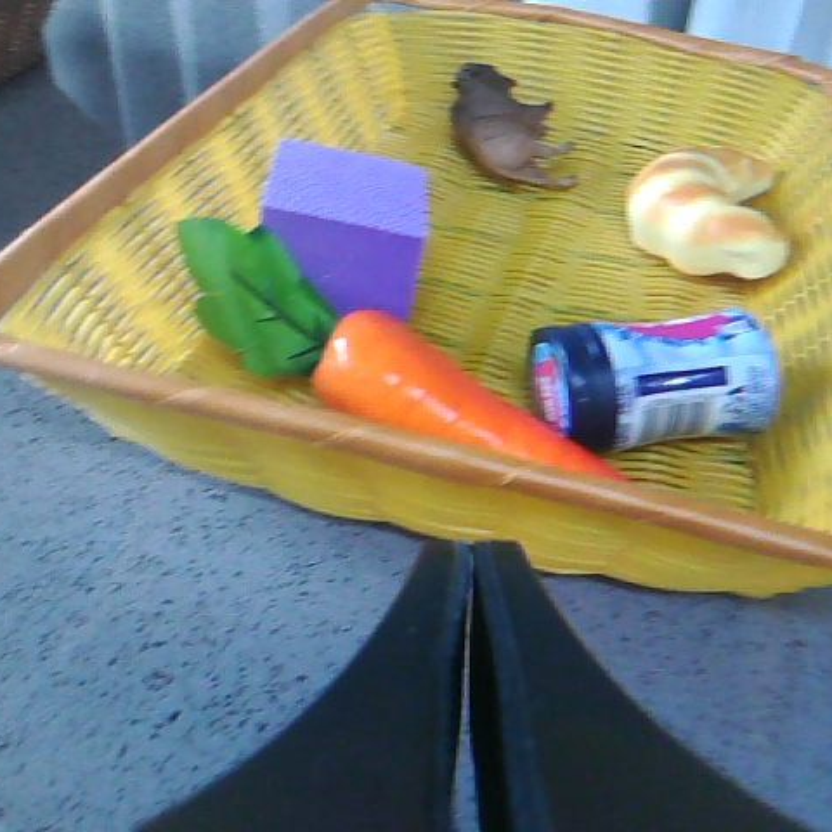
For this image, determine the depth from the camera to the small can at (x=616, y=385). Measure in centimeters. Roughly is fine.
About 29 cm.
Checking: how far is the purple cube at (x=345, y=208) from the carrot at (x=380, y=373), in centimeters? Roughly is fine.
About 7 cm.
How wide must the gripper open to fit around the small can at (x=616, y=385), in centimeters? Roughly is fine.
About 4 cm.
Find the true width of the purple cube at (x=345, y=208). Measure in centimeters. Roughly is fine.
About 6 cm.
